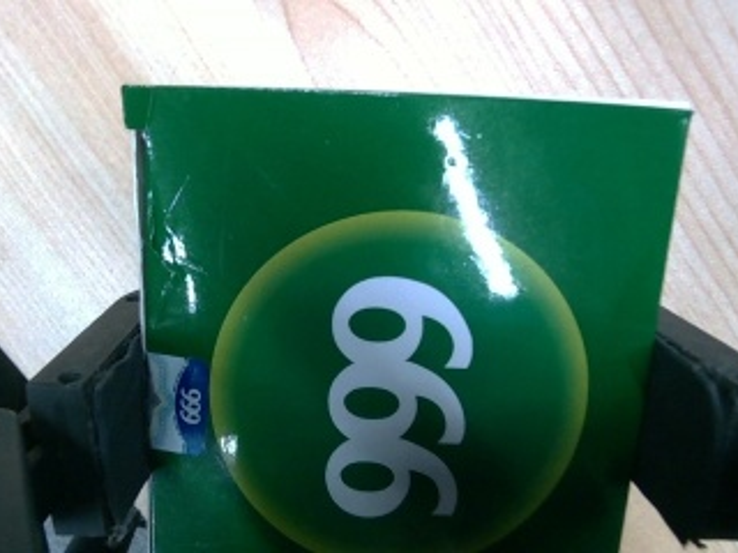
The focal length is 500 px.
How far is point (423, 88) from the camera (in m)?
0.138
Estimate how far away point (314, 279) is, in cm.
7.0
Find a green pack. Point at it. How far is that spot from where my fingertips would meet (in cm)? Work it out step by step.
Where the fingertips would meet: at (370, 305), depth ~ 11.2 cm
Green pack: at (404, 243), depth ~ 6.9 cm
Ahead = object depth - fingertip depth = 6.9 - 11.2 = -4.3 cm
Right of the fingertips ~ 0.1 cm
Down from the fingertips ~ -1.1 cm
Distance = sqrt(ahead**2 + right**2 + down**2) = sqrt((-4.3)**2 + 0.1**2 + (-1.1)**2) = 4.4 cm
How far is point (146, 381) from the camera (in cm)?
7.6
